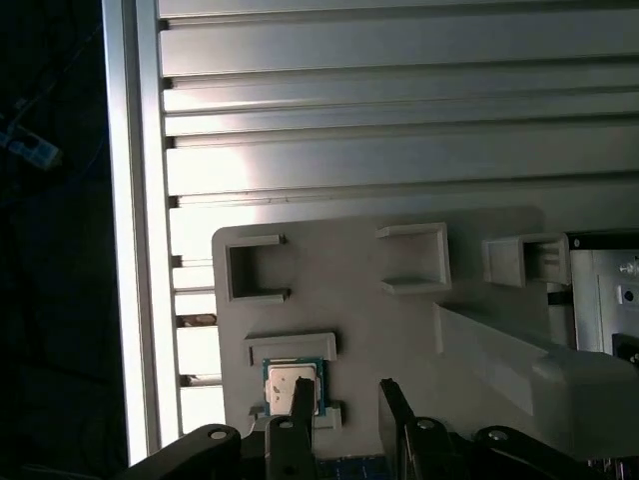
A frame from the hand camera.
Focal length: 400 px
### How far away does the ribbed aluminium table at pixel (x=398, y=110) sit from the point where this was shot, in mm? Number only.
266

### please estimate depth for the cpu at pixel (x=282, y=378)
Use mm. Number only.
243

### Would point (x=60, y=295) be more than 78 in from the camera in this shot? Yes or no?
no

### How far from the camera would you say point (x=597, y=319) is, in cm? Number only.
25.2

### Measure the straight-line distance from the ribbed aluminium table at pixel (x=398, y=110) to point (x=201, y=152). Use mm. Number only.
136

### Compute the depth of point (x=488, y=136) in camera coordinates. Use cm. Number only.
26.6

